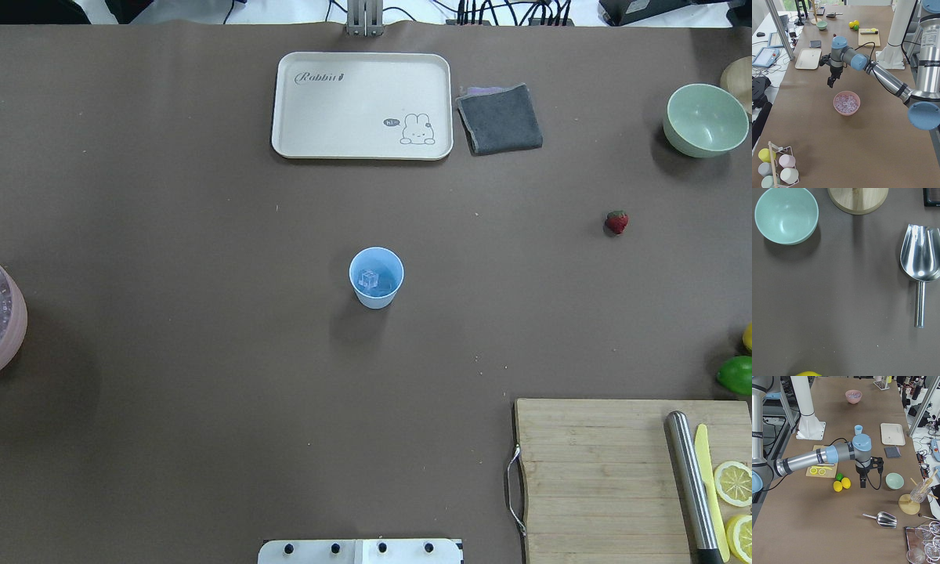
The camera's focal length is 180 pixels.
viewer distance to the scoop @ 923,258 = 40.2 centimetres.
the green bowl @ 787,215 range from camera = 43.3 centimetres.
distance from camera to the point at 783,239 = 41.9 centimetres.
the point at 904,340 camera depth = 40.4 centimetres.
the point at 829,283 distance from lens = 42.2 centimetres.
